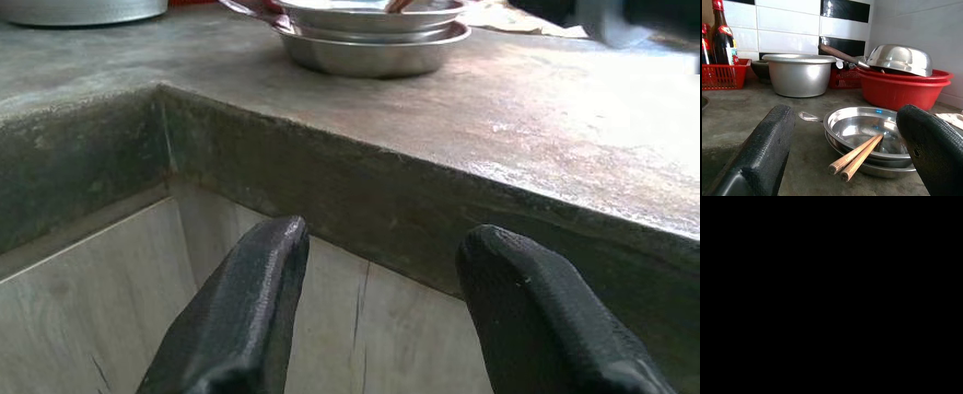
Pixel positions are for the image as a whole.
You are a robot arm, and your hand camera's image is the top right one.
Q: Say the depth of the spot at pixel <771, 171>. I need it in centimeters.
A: About 6.3 cm.
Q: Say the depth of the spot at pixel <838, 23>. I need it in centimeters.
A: About 83.6 cm.
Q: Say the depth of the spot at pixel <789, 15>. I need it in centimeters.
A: About 74.8 cm.
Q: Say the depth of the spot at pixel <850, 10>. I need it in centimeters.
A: About 84.0 cm.
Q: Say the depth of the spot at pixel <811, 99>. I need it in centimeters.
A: About 51.4 cm.
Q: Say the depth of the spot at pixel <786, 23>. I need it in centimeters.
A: About 75.1 cm.
